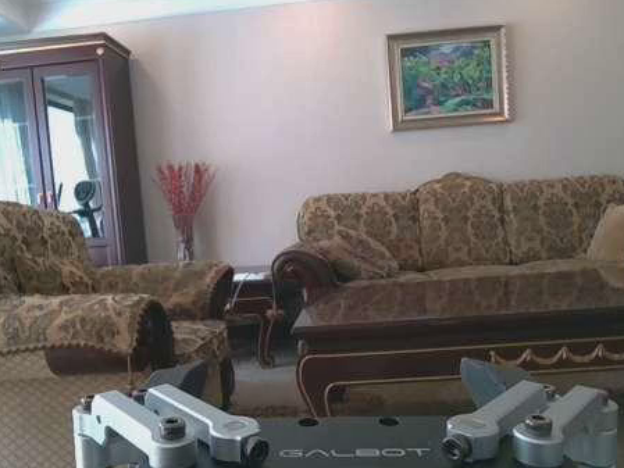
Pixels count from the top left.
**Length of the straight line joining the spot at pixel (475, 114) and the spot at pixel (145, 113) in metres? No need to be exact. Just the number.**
2.3

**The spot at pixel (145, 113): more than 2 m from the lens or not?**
Yes.

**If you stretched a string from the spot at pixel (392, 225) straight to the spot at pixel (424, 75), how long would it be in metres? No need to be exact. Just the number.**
1.1

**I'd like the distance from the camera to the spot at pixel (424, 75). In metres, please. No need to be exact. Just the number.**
3.7

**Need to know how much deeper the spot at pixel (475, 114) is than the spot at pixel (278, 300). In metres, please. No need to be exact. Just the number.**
0.7

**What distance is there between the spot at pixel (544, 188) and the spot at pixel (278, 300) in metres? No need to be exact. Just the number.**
1.8

